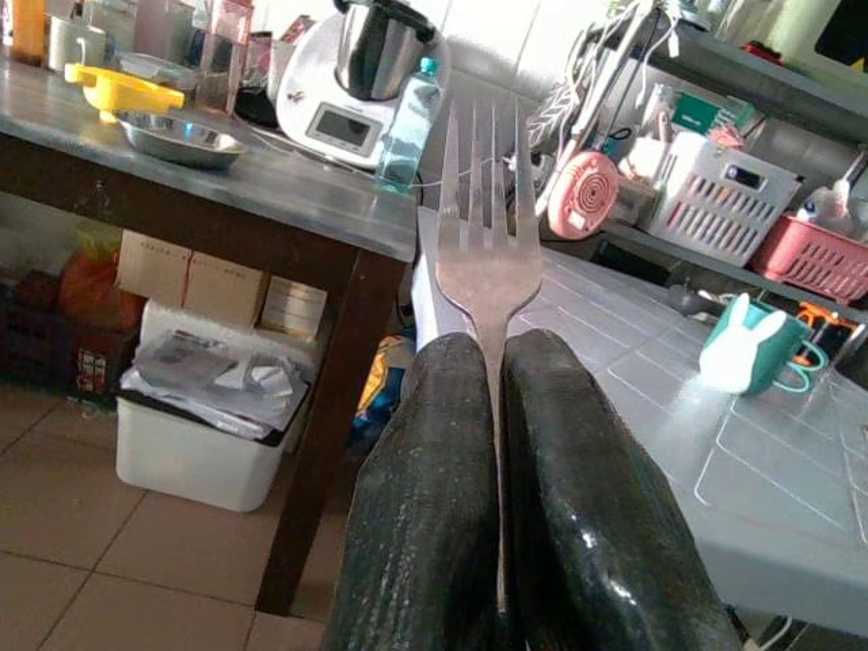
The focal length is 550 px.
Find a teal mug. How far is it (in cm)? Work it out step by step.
Position in the image: (754, 342)
Edge pixels: (746, 394), (786, 314)
Size in the image = sqrt((786 - 746)**2 + (394 - 314)**2) = 89 px
Actual size ~ 9.5 cm
Distance = focal length * actual size / size in the image = 550 * 9.5 / 89 = 58.7 cm
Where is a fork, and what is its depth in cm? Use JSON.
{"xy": [490, 267], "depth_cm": 12.2}
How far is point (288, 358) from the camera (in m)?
1.23
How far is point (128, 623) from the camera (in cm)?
88.9
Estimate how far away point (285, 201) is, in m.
0.69
